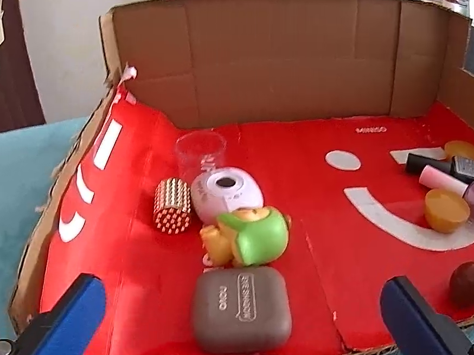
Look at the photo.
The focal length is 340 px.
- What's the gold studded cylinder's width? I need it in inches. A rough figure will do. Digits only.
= 1
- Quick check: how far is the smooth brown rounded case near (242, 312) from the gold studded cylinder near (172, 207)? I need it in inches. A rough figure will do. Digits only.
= 3
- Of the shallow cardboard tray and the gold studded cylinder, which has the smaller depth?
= gold studded cylinder
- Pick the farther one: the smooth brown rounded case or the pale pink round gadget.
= pale pink round gadget
